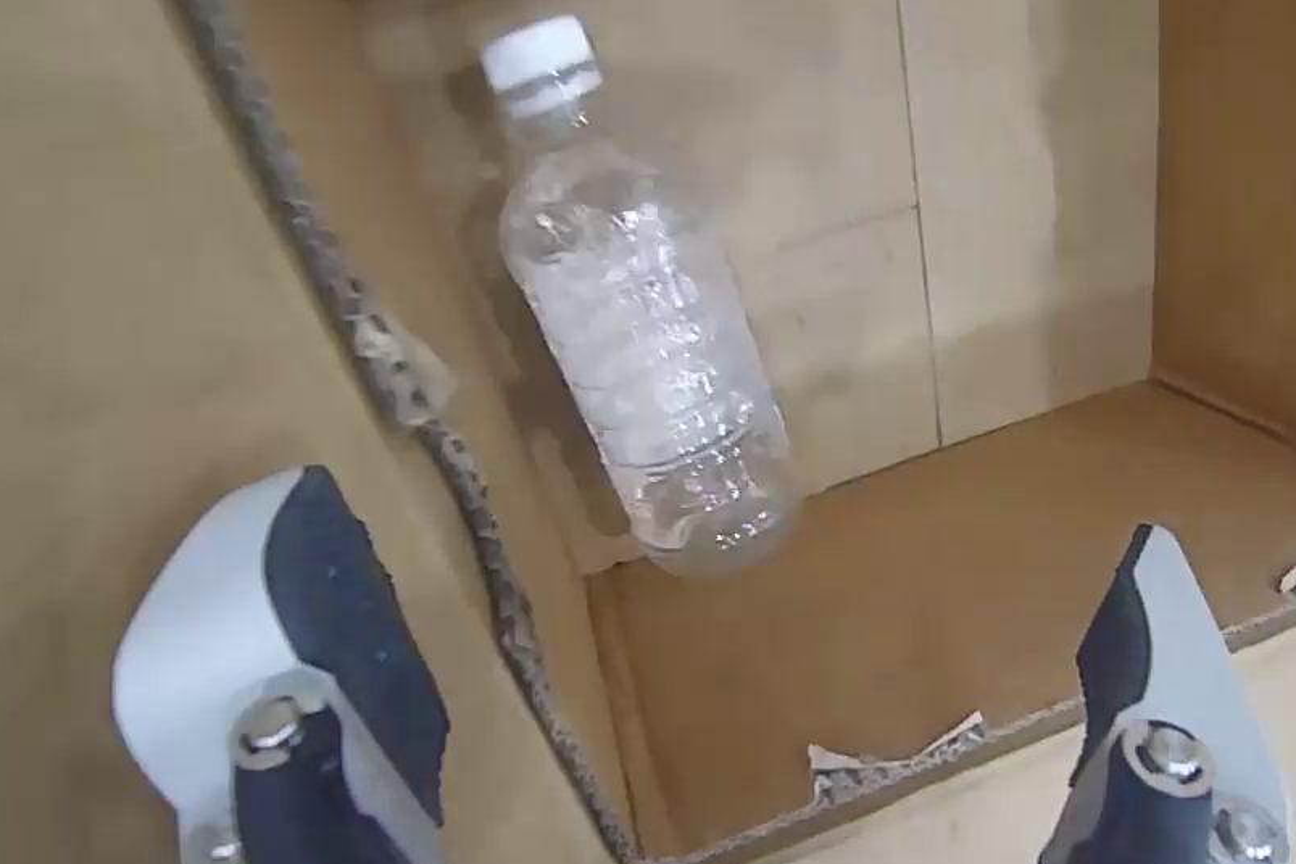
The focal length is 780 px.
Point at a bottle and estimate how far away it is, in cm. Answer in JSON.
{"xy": [627, 284], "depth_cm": 23.7}
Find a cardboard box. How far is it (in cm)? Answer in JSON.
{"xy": [1114, 47], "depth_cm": 29.7}
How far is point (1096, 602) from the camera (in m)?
0.252
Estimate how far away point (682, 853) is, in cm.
20.6
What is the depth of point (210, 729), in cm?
8.5
